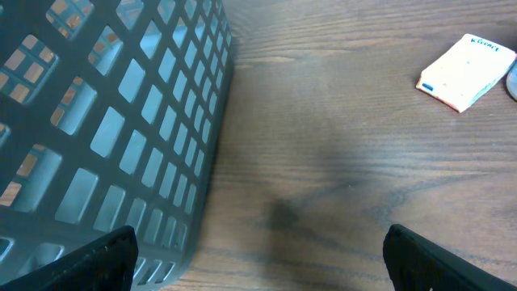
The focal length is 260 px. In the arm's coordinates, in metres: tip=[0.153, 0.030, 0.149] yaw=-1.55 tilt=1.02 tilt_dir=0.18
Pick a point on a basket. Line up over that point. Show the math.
Basket: at (115, 69)
Spot straight below the gripper: (302, 276)
Error right in the picture ≈ -0.072 m
Error up in the picture ≈ 0.084 m
Picture right, in the arm's axes = (cos(yaw), sin(yaw)) = (cos(-1.55), sin(-1.55)) = (0.021, -1.000)
Picture up, in the arm's axes = (-sin(yaw), cos(yaw)) = (1.000, 0.021)
Move = error right × picture right + error up × picture up = -0.072 × (0.021, -1.000) + 0.084 × (1.000, 0.021) = (0.082, 0.074) m
Goal = tip + move = (0.153, 0.030) + (0.082, 0.074) = (0.235, 0.104) m
Length of the move = √(0.082² + 0.074²) = 0.110 m
Lined up before moving (within 0.02 m)? 0.110 ≥ 0.02, so no
